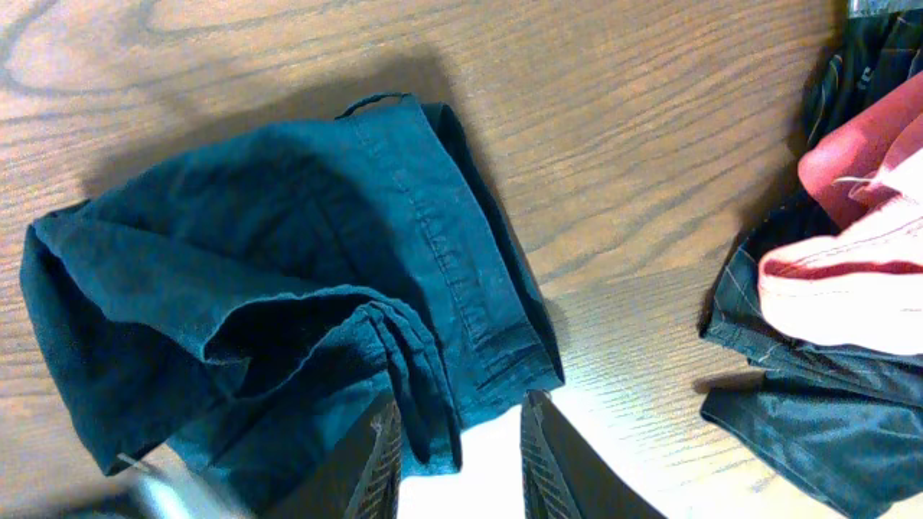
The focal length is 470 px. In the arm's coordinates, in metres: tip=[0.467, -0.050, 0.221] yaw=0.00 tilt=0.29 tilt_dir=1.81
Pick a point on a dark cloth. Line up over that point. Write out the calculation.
Dark cloth: at (828, 420)
Going straight down, the gripper lands at: (480, 264)
Error right in the picture ≈ 0.237 m
Error up in the picture ≈ -0.106 m
Picture right, in the arm's axes = (cos(yaw), sin(yaw)) = (cos(0.00), sin(0.00)) = (1.000, 0.000)
Picture up, in the arm's axes = (-sin(yaw), cos(yaw)) = (0.000, 1.000)
Move = error right × picture right + error up × picture up = 0.237 × (1.000, 0.000) + (-0.106) × (0.000, 1.000) = (0.237, -0.106) m
New position = tip + move = (0.467, -0.050) + (0.237, -0.106) = (0.704, -0.156) m
Distance to move = √(0.237² + (-0.106)²) = 0.260 m
Lined up to begin with (within 0.02 m)? 0.260 ≥ 0.02, so no
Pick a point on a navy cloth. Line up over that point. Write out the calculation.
Navy cloth: at (343, 203)
Going straight down, the gripper lands at: (480, 264)
Error right in the picture ≈ -0.085 m
Error up in the picture ≈ 0.037 m
Picture right, in the arm's axes = (cos(yaw), sin(yaw)) = (cos(0.00), sin(0.00)) = (1.000, 0.000)
Picture up, in the arm's axes = (-sin(yaw), cos(yaw)) = (0.000, 1.000)
Move = error right × picture right + error up × picture up = -0.085 × (1.000, 0.000) + 0.037 × (0.000, 1.000) = (-0.085, 0.037) m
New position = tip + move = (0.467, -0.050) + (-0.085, 0.037) = (0.382, -0.013) m
Distance to move = √((-0.085)² + 0.037²) = 0.093 m
Lined up to begin with (within 0.02 m)? 0.093 ≥ 0.02, so no
